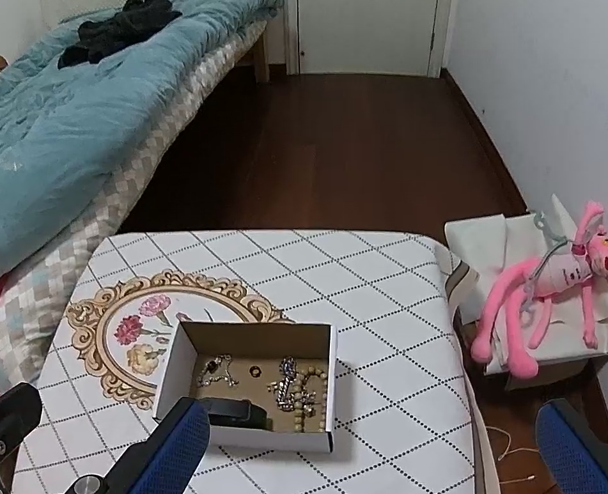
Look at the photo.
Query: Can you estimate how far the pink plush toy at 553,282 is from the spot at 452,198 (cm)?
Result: 66.4 cm.
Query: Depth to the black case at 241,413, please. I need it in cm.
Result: 36.2 cm.
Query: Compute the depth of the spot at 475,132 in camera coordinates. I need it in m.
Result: 1.657 m.
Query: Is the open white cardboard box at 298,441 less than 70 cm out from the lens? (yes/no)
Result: Yes.
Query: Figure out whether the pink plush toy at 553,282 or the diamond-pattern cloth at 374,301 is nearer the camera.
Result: The diamond-pattern cloth.
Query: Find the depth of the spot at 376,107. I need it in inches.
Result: 74.2 in.
